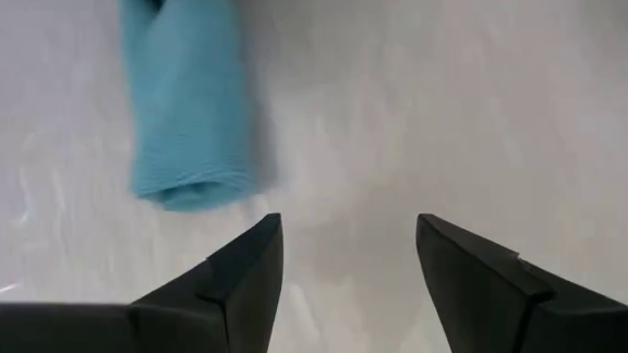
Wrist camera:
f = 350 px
Give me the depth of the spot at pixel column 520, row 128.
=> Close to 181mm.
Would you say the spot at pixel column 5, row 97 is behind the spot at pixel column 407, row 212, depth-wise, from the camera's view? Write 1 for yes and 0 for no.
=> 1
Tell me the distance from the viewpoint to the spot at pixel column 53, row 137.
=> It's 220mm away.
How much distance separates the camera from the spot at pixel column 129, row 274?
=> Its depth is about 205mm.
Which is closer: the spot at pixel column 444, row 254, the spot at pixel column 293, row 123?
=> Closer: the spot at pixel column 444, row 254
Between the spot at pixel column 53, row 137 and the spot at pixel column 444, row 254, how far is it?
=> ~239mm
What is the distance between the spot at pixel column 129, row 274 and the spot at pixel column 293, row 123, measured point to point?
=> approx 129mm
